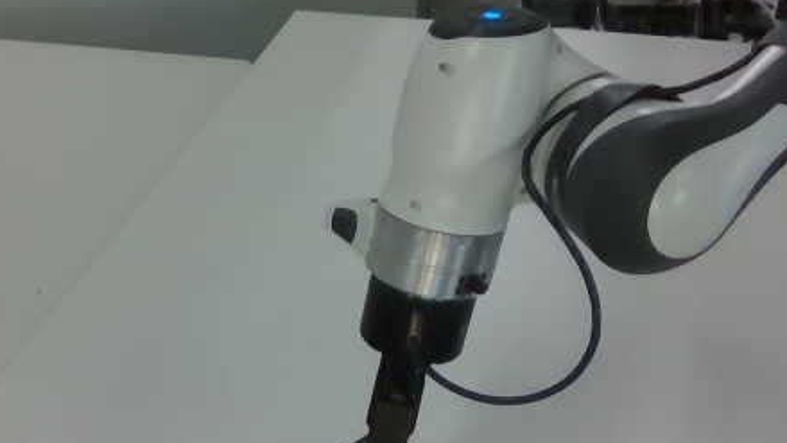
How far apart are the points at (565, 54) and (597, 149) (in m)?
0.076
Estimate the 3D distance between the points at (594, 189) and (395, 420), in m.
0.198
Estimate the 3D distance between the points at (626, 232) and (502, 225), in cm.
9.0
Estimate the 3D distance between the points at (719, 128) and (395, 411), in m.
0.262
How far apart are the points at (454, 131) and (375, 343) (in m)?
0.162
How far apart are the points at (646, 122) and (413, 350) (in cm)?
20.8
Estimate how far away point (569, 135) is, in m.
0.672
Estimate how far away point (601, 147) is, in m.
0.644
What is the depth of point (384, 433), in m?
0.732
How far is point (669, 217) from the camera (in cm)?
62.4
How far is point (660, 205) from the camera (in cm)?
62.1
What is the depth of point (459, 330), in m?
0.741
